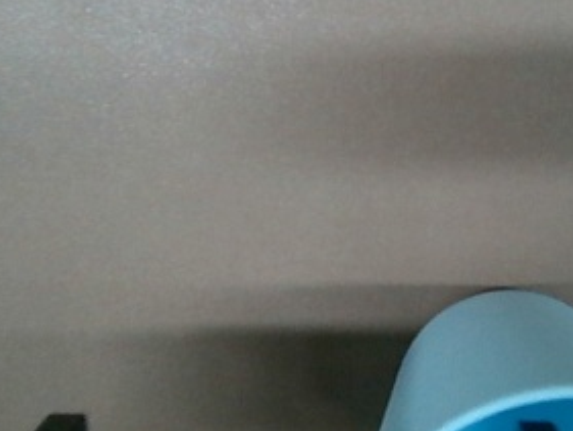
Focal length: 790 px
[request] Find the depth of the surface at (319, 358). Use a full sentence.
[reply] The surface at (319, 358) has a depth from the camera of 0.214 m.
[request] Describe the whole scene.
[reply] A light blue, rounded object that looks like a cup is partly in view at the lower right, with a brighter blue inside. The rest is mostly a plain grey-brown surface with soft shadows. A small dark shape shows at the bottom edge on the left.
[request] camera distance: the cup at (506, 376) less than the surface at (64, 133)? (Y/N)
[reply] Y
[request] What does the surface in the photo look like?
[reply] It is a plain, smooth-looking grey-brown surface with some shadows across it.
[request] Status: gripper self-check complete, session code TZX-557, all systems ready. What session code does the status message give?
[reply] TZX-557
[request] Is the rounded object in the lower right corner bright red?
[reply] No, it is light blue.
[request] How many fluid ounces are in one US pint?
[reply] 16 fluid ounces
